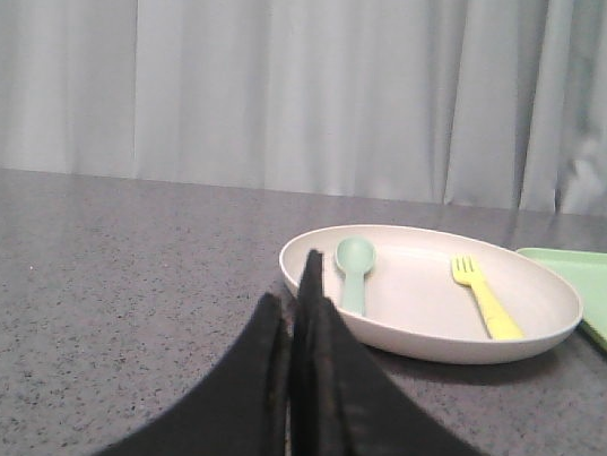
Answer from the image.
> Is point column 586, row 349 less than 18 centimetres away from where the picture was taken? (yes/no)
no
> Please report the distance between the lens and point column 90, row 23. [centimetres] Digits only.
70.6
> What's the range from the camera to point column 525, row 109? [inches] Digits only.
30.0
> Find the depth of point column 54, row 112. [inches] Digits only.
29.2
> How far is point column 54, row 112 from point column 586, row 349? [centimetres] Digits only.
67.7
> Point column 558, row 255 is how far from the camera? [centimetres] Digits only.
56.4
